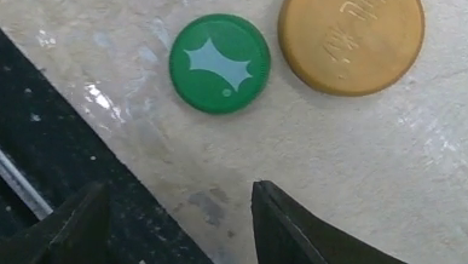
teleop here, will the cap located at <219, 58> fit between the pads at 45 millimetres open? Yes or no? Yes
